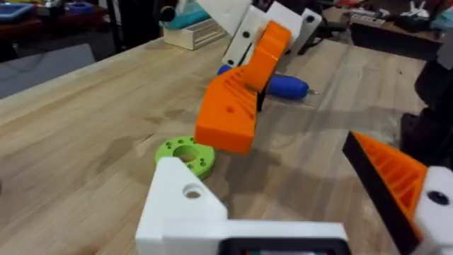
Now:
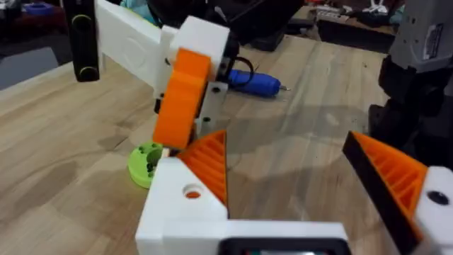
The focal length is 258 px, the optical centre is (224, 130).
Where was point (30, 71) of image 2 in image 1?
[68, 66]
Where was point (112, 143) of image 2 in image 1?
[142, 136]
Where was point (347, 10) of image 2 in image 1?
[384, 14]
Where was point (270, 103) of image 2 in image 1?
[296, 107]
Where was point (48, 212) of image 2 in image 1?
[81, 198]
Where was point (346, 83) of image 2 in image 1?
[378, 89]
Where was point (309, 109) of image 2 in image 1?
[337, 115]
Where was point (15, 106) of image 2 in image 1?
[55, 98]
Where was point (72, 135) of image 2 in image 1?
[105, 127]
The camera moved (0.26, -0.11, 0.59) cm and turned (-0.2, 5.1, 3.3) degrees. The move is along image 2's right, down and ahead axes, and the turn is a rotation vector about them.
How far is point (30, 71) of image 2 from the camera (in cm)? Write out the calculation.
In image 1: (68, 66)
Lens distortion: small
With the camera's turn undone = (68, 66) rotated by (0.2, -5.1, -3.3) degrees = (31, 71)
Parallax in x = 31 - 30 = 1 px, too small to triangulate
Depth ~ 134.4 cm
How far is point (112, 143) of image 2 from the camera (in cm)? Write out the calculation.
In image 1: (142, 136)
Lens distortion: small
With the camera's turn undone = (142, 136) rotated by (0.2, -5.1, -3.3) degrees = (116, 141)
Parallax in x = 116 - 112 = 4 px, too small to triangulate
Depth ~ 42.1 cm
